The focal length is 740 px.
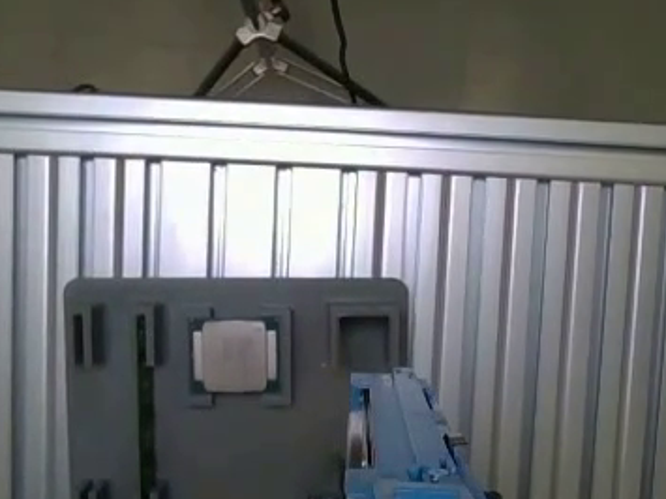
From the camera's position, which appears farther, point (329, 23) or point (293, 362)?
point (329, 23)

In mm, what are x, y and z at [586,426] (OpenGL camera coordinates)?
(160, -112, -457)

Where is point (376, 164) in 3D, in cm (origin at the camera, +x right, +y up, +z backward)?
(2.6, 5.1, -45.3)

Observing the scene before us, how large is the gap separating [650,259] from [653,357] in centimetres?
6.2

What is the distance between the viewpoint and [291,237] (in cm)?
45.3

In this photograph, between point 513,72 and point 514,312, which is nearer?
point 514,312

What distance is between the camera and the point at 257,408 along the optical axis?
0.446 m

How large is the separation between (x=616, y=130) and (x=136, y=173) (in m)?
0.292

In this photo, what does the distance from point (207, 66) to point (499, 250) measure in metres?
0.907

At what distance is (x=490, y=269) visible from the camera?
0.454 metres

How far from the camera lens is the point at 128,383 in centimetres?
44.6

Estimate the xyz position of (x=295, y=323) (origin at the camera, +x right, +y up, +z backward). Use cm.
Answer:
(-2.3, -4.5, -44.5)

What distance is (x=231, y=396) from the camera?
446 millimetres

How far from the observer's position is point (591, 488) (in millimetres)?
456

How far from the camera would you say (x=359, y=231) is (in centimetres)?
45.4

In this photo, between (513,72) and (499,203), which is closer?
(499,203)

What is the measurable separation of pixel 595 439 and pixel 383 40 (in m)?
0.892

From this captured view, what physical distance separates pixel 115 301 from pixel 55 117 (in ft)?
0.380

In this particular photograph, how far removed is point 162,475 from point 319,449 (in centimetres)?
9.8

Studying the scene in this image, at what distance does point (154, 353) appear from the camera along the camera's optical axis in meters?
0.432

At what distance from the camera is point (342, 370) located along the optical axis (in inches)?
17.60
